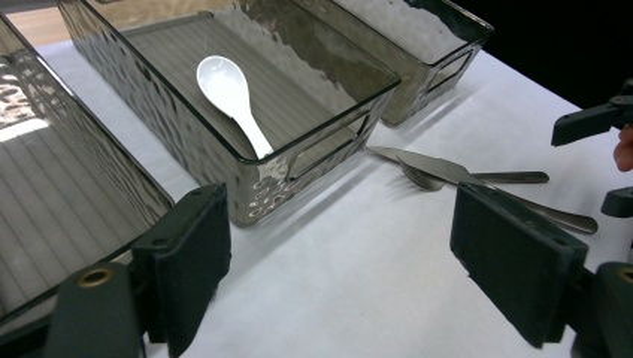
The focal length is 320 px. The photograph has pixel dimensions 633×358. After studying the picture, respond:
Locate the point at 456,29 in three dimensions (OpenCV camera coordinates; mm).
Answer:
(169, -180, 385)

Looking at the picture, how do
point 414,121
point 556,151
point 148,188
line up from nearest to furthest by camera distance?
point 148,188 → point 414,121 → point 556,151

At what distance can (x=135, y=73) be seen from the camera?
8.70 inches

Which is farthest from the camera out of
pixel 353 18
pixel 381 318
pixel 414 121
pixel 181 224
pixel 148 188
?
pixel 414 121

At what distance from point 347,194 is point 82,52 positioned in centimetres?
26.9

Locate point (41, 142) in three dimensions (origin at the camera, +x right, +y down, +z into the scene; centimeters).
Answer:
(-19.8, -2.6, 23.2)

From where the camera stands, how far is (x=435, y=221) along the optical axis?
0.27 metres

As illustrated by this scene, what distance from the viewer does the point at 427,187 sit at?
0.29m

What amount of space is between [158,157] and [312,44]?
0.547 feet

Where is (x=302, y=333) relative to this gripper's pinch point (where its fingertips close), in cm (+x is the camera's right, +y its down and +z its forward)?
(-1.8, 8.8, 8.4)

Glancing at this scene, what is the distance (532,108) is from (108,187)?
48.8 centimetres

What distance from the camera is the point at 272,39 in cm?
33.2

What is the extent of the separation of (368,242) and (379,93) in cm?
11.1

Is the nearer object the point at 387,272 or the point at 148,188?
the point at 148,188

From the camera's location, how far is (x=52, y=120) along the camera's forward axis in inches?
9.61

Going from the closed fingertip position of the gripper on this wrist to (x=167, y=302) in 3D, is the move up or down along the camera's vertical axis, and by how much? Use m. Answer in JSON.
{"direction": "down", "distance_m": 0.018}

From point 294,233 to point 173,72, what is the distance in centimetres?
20.0

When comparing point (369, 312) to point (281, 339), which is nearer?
point (281, 339)

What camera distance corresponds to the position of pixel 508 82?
45.3 centimetres

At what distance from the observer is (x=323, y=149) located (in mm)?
295

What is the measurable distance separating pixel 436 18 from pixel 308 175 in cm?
29.1

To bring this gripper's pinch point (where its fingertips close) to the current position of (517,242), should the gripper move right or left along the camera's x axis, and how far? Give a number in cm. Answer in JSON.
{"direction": "right", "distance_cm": 3.7}

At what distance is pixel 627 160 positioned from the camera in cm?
25.8

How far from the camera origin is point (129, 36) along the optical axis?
325mm

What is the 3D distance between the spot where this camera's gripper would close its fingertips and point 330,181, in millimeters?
161

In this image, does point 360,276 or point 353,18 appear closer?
point 360,276

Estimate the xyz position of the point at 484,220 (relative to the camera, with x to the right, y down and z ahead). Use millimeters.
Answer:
(45, 11, 86)
